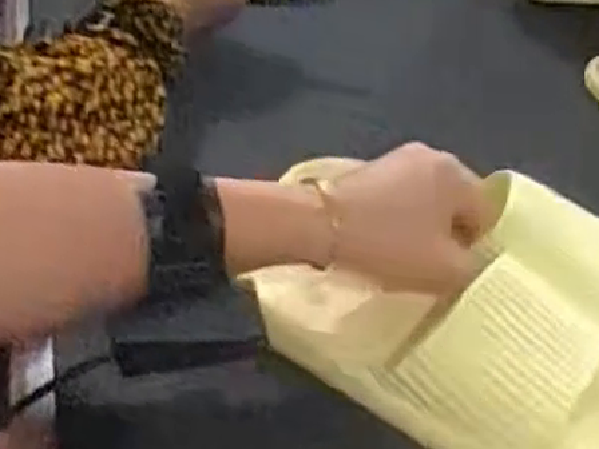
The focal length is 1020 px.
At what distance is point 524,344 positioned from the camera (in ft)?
1.677

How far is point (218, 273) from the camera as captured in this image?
483mm

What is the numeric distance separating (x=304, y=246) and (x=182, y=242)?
0.064 meters

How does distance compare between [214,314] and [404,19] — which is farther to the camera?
[404,19]

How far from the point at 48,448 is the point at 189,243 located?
0.373ft

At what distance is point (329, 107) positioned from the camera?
0.807 metres

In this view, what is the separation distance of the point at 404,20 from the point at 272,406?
45.1 cm

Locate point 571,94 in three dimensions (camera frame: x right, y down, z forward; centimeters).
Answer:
(22.1, -10.6, 82.5)

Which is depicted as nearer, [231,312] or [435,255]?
[231,312]

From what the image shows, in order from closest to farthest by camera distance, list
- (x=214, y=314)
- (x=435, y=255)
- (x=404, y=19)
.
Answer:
(x=214, y=314) < (x=435, y=255) < (x=404, y=19)

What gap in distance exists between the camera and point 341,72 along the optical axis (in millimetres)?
828

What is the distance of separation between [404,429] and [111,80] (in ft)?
0.960

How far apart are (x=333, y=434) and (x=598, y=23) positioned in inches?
21.37

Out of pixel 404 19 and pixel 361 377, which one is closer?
pixel 361 377

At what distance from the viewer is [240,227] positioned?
513 millimetres

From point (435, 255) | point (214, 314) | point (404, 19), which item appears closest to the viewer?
point (214, 314)

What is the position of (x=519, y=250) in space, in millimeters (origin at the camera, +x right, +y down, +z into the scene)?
(117, 14, 538)

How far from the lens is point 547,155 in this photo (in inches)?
33.83

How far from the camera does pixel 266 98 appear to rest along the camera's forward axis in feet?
2.696

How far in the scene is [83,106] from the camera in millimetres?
625

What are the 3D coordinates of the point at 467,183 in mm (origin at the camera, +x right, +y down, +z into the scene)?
(88, -21, 534)

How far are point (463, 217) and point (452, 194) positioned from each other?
0.013m

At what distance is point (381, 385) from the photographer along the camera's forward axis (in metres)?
0.507
